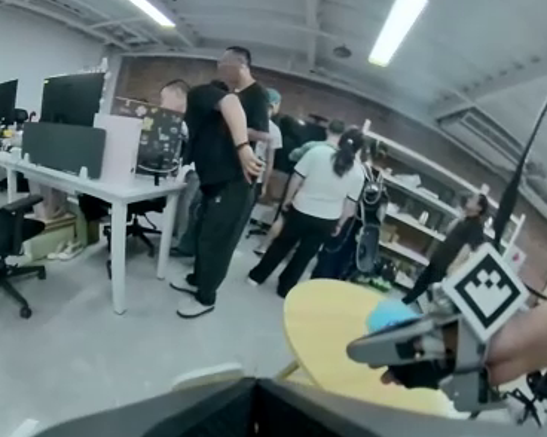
(1) Distance, the surface at 89,342 to the surface at 58,305? [feet] Answer in JSON.
Solution: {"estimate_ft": 1.2}
(2) Distance, the surface at 272,353 to the surface at 399,103? [feet] Answer in JSON.
Solution: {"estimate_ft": 13.1}
(3) Distance, the surface at 397,289 to the surface at 137,75? [feet] Answer in JSON.
Solution: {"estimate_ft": 19.7}
(4) Now determine: the surface at 409,238 or the surface at 58,305, which is farther from the camera? Answer in JSON.
Solution: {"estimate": "surface at 409,238"}
